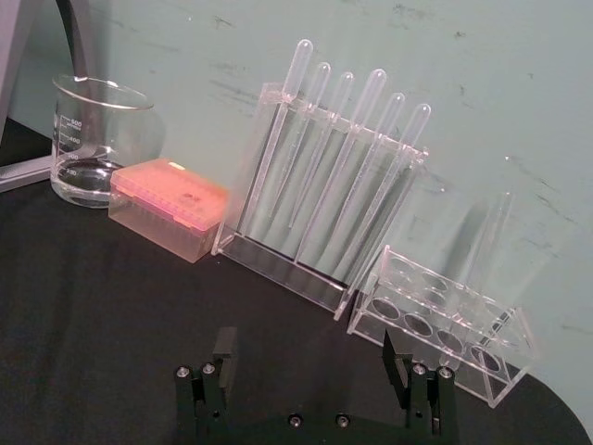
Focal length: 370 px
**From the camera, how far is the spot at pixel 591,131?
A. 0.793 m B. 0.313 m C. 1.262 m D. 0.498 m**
B

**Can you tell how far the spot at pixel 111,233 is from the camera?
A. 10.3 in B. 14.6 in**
B

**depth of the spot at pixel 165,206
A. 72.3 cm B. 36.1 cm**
B

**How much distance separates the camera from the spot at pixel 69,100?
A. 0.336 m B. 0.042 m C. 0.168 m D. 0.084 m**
A

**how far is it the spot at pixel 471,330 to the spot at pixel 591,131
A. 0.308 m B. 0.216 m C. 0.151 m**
B

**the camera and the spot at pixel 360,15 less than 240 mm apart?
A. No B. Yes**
A

